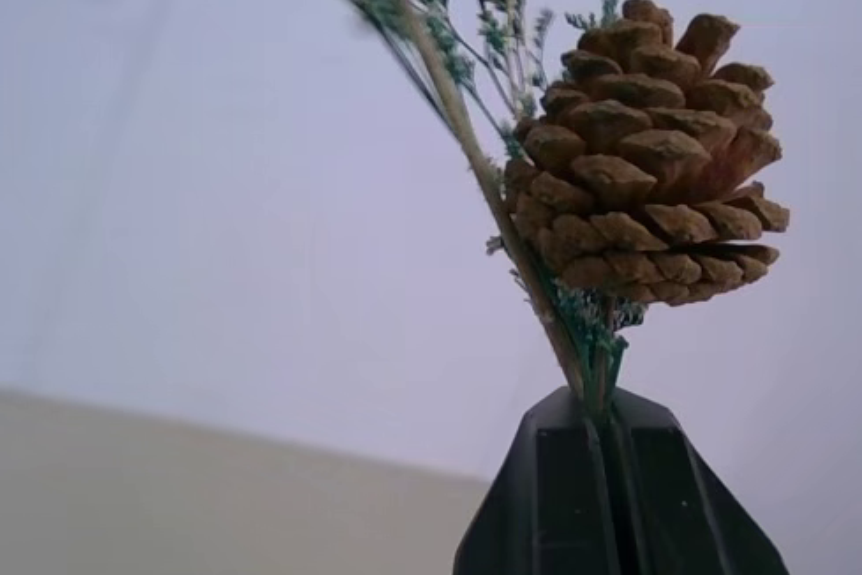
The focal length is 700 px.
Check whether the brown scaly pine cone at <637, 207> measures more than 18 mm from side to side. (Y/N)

Y

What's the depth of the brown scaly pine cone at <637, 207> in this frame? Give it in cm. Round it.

9 cm

